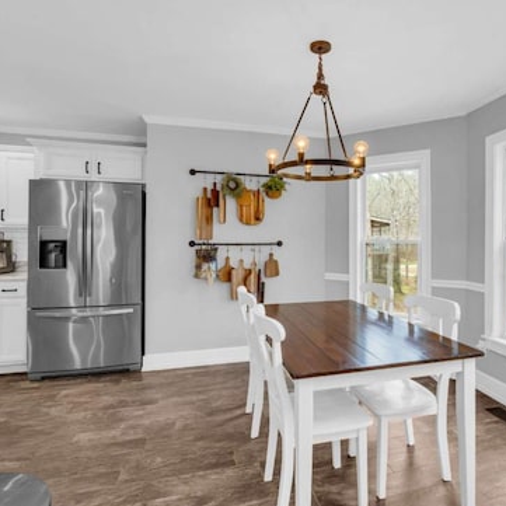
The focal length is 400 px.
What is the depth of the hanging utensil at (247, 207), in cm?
413.3
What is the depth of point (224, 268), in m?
4.08
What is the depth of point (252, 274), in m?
4.13
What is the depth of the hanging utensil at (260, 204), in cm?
417.2
